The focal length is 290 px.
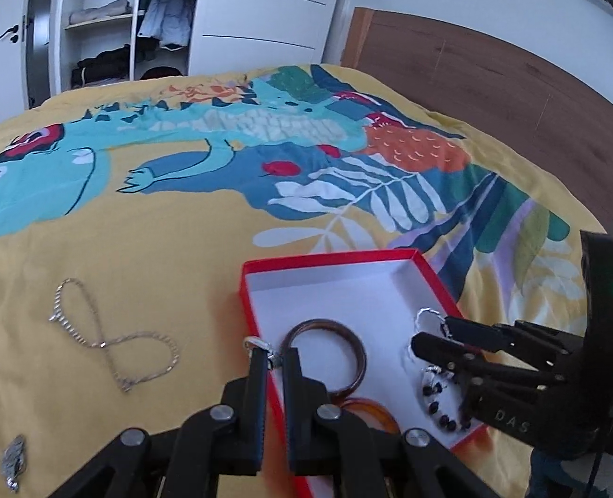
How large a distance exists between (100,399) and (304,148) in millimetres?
501

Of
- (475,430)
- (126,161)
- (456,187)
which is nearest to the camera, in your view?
(475,430)

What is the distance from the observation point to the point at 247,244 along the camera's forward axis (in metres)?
0.306

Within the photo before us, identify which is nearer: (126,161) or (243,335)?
(243,335)

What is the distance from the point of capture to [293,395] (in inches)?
3.22

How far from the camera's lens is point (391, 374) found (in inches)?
9.32

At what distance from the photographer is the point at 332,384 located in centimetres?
21.6

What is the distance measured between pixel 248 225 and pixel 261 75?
89.1 centimetres

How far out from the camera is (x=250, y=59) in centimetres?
124.6

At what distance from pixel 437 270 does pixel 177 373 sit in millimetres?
329

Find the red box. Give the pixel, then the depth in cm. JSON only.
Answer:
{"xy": [329, 257], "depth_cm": 27.4}

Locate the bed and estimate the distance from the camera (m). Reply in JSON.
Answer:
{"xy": [195, 226], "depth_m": 0.307}

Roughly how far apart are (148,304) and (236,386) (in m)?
0.181

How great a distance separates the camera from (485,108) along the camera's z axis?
2.482ft

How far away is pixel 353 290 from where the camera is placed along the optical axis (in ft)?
0.977

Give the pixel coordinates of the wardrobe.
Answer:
(109, 25)

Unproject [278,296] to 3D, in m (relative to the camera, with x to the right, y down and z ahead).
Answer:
(-0.026, 0.044, 0.267)

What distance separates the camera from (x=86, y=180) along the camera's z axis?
333mm

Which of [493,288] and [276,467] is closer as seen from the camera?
[276,467]

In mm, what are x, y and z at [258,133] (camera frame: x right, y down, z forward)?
(-90, -234, 546)
